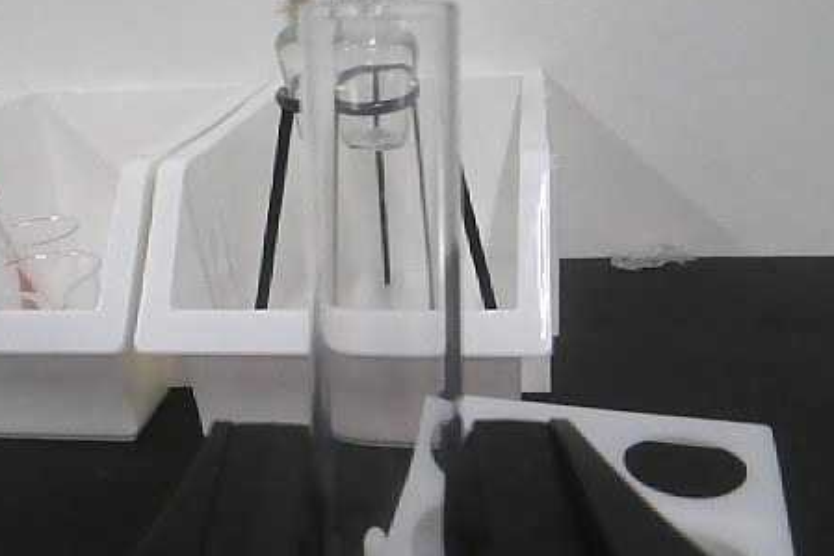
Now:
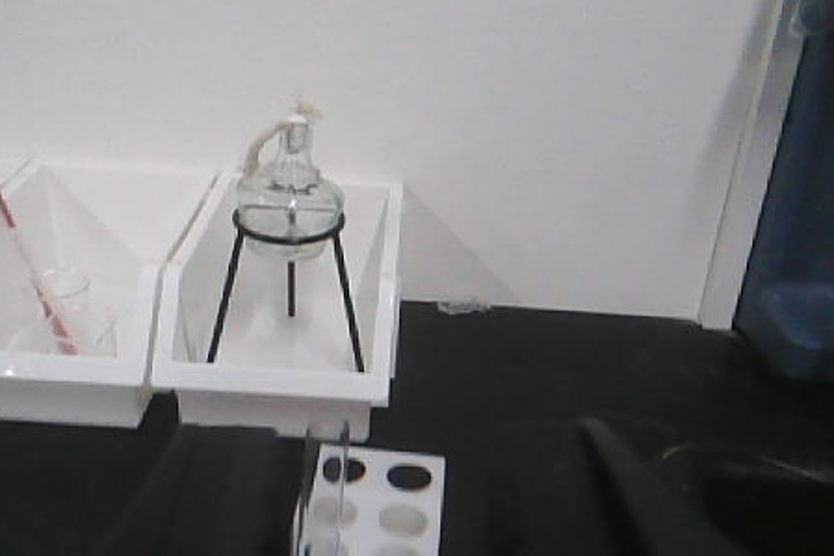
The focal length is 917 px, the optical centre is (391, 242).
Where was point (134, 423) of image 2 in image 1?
[128, 432]
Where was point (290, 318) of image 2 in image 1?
[388, 286]
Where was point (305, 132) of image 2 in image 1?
out of view
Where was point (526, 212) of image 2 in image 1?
[741, 99]
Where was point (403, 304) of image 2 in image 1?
[557, 261]
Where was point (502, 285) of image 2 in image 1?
[708, 222]
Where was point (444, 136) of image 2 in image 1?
out of view
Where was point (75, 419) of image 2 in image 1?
[38, 427]
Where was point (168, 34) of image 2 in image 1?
out of view
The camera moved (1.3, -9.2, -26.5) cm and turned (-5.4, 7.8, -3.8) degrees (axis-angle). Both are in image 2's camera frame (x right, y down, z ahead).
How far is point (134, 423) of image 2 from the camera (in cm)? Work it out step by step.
In image 1: (128, 432)
Lens distortion: small
Corrected for the turn = (128, 432) rotated by (5.4, -7.8, 3.8) degrees = (-18, 328)
Parallax in x = -18 - 134 = -152 px
Pixels from centre = -18 - 391 = -409 px
Depth = (focal length × move right - pixels from centre × move ahead) / parallax = (917 × 1.3 - (-409) × (-26.5)) / (-152) = (1192.1 - 10838.5) / (-152) = -9646.4 / (-152) = 63.5 cm
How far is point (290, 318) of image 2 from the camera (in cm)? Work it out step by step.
In image 1: (388, 286)
Lens distortion: small
Corrected for the turn = (388, 286) rotated by (5.4, -7.8, 3.8) degrees = (262, 195)
Parallax in y = 195 - 318 = -123 px
Pixels from centre = 195 - 242 = -47 px
Depth = (focal length × move down - pixels from centre × move ahead) / parallax = (917 × (-9.2) - (-47) × (-26.5)) / (-123) = (-8436.4 - 1245.5) / (-123) = -9681.9 / (-123) = 78.7 cm
